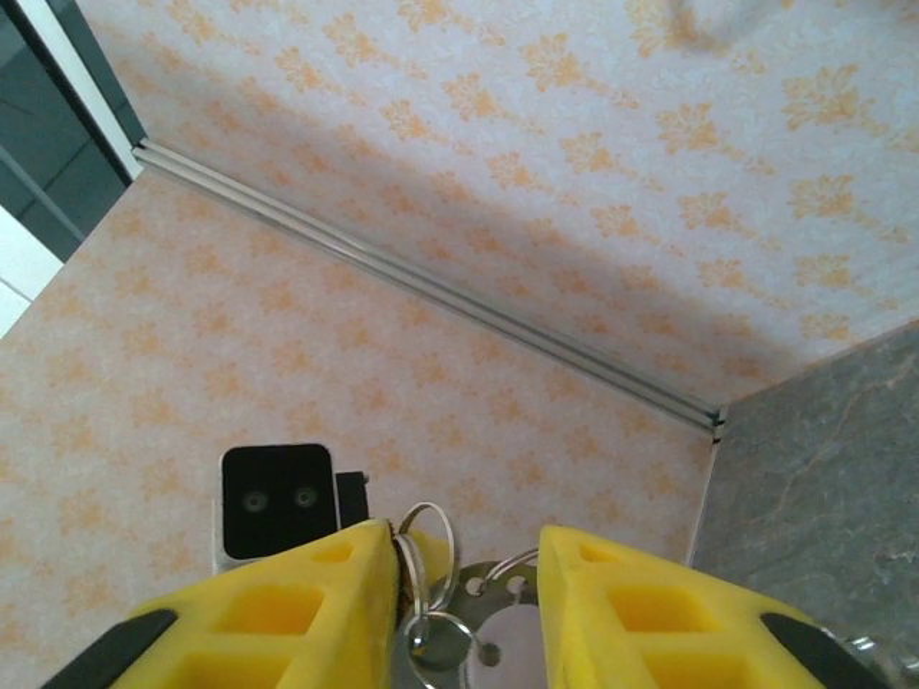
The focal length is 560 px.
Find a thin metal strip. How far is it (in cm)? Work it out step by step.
Pixel: (336, 243)
Opposite edges: (135, 148), (713, 420)
Apparent size = sqrt((713 - 135)**2 + (420 - 148)**2) = 639 px
Real size ~ 94.5 cm
Distance from the camera = focal length * real size / apparent size = 560 * 94.5 / 639 = 82.8 cm
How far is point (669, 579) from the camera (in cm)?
7.1
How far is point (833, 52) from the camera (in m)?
0.362
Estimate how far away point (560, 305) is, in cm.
77.0
